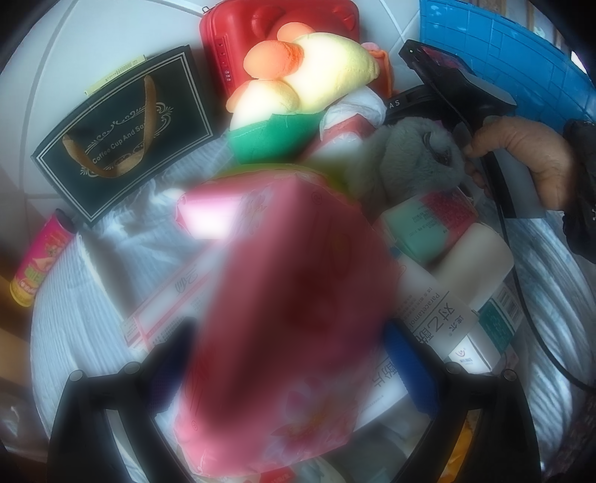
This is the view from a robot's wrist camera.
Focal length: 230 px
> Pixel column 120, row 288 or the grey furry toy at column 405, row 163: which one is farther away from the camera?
pixel column 120, row 288
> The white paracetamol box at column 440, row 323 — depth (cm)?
9.6
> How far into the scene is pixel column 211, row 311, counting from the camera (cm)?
7.7
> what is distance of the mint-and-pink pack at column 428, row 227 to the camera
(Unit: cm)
12.9
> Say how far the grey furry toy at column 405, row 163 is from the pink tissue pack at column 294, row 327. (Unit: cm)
12.6
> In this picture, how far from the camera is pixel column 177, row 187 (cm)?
27.5
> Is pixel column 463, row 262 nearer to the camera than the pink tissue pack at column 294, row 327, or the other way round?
pink tissue pack at column 294, row 327
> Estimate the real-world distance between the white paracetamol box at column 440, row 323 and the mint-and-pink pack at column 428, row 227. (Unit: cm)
6.3
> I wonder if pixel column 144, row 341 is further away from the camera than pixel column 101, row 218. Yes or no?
no
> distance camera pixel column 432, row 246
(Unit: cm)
12.4
